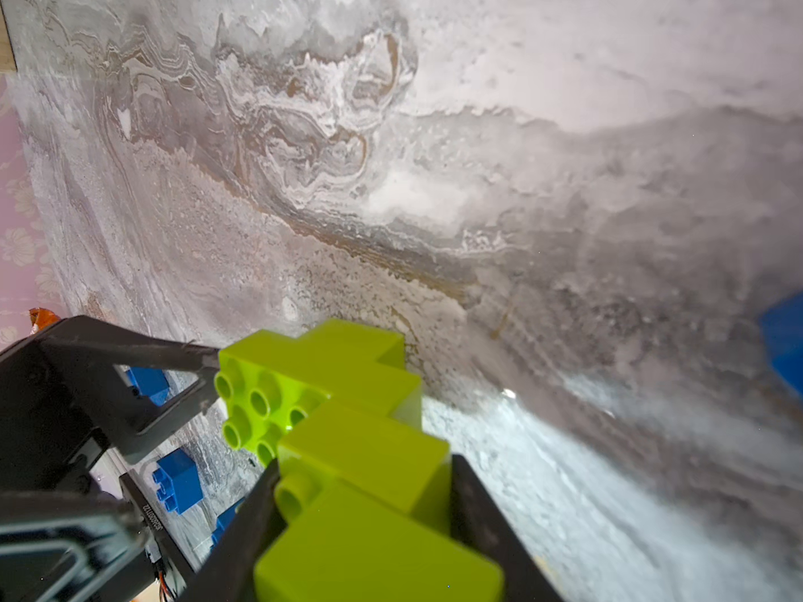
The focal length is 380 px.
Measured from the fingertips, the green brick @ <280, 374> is 3 cm away.
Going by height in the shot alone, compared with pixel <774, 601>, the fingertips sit higher.
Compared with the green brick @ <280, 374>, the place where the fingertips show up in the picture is lower.
